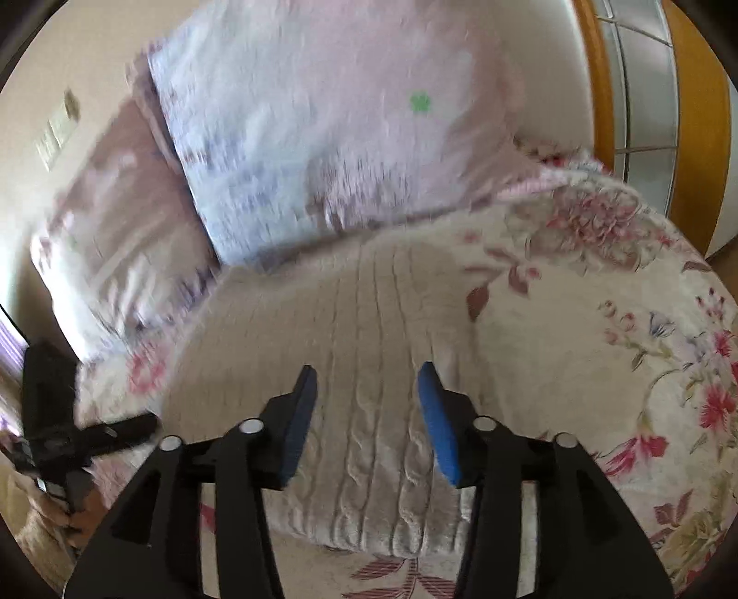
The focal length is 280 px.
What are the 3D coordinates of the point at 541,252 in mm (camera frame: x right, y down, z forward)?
(156, -43, 220)

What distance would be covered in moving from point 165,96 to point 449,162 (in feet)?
1.217

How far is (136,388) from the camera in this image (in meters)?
0.272

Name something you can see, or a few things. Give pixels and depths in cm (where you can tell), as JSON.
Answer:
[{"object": "pillows", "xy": [294, 152], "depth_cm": 25.1}, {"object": "knit", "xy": [369, 322]}]

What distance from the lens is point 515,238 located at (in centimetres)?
24.1

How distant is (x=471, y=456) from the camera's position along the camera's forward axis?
67 mm

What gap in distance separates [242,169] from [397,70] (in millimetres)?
191

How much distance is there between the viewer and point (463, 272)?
23.6cm

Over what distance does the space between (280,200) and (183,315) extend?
0.220 meters

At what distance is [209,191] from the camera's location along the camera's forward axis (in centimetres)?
28.5

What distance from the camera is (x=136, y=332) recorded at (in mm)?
365

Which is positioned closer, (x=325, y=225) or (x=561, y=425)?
(x=561, y=425)

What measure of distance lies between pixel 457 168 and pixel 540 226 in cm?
10.3

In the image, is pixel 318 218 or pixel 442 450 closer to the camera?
pixel 442 450

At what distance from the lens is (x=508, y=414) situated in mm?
145

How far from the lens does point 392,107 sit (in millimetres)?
223

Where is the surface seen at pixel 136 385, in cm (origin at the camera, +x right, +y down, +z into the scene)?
(-31.5, 11.7, 27.7)

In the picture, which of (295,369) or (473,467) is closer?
(473,467)
